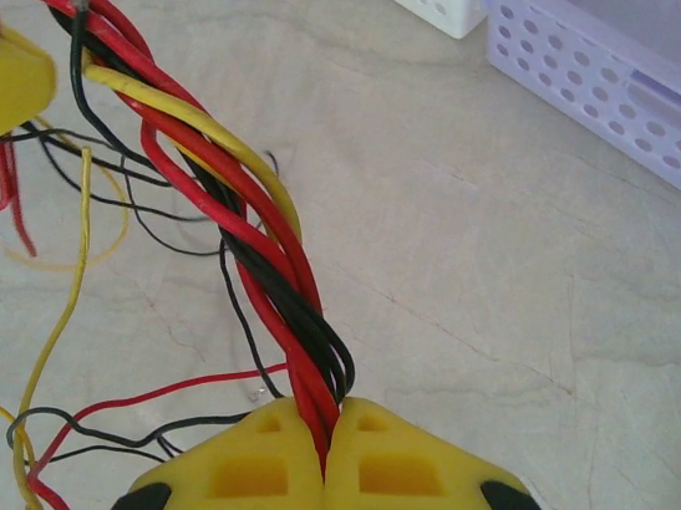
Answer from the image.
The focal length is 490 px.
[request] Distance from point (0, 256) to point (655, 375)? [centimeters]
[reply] 40.4
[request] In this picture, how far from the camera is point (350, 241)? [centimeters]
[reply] 28.4
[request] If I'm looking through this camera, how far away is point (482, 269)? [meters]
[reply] 0.265
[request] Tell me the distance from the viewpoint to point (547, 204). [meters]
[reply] 0.268
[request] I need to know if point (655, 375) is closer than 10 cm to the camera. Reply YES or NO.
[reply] NO
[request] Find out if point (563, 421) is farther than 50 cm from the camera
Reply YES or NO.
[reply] NO
